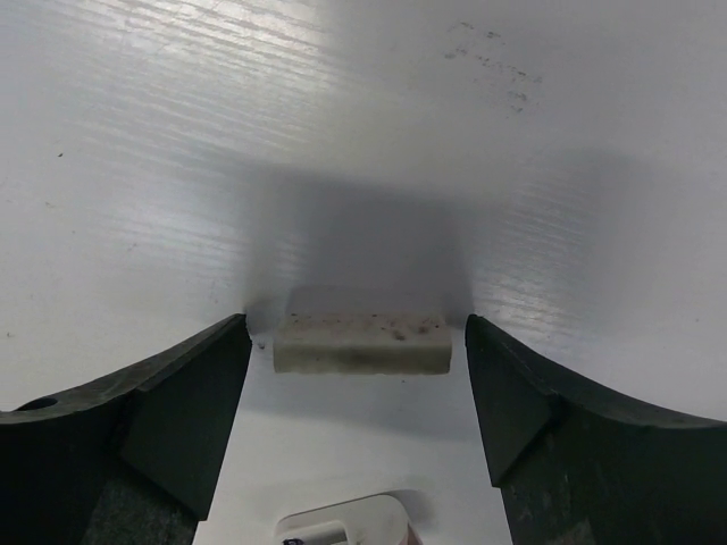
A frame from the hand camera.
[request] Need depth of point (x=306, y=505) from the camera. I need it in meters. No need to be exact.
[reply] 0.19 meters
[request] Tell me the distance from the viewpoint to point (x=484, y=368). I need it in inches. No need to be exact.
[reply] 5 inches
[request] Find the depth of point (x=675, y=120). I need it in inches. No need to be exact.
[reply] 5 inches
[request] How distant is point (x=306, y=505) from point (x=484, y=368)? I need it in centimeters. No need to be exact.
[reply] 12 centimeters
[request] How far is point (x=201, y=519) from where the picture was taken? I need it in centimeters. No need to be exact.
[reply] 11 centimeters
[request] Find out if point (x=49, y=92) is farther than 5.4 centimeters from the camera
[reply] yep
